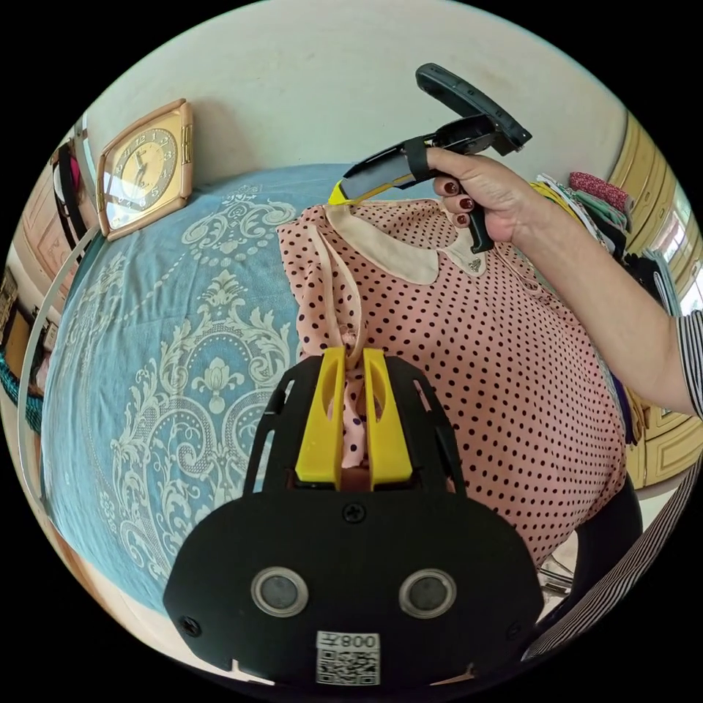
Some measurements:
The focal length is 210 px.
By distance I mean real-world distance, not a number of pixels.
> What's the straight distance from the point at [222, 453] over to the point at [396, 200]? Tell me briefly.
Around 19.3 inches, point to point.
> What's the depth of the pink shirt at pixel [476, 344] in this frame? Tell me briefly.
About 8.8 inches.
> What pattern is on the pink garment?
Dark polka dots
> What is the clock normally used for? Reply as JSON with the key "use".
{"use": "telling the time"}
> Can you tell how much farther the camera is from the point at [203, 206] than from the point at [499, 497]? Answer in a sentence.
That's about 6.7 inches.
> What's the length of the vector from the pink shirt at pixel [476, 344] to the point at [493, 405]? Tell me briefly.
Just about 3.0 inches.
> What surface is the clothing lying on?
It is lying on a bed-like surface covered with a blue patterned cloth.
